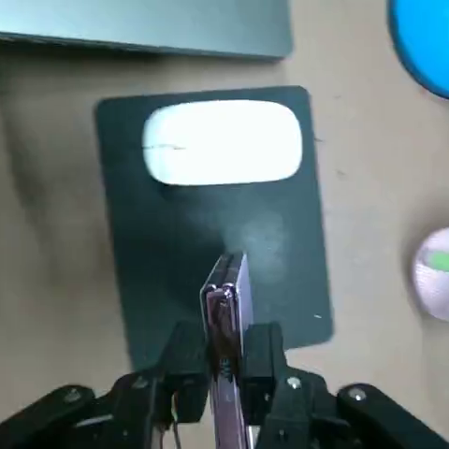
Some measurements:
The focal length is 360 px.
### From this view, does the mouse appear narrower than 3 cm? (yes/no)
No.

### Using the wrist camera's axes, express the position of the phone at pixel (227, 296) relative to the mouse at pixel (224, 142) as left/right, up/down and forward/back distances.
Right 1.1 cm / down 8.4 cm / back 12.0 cm.

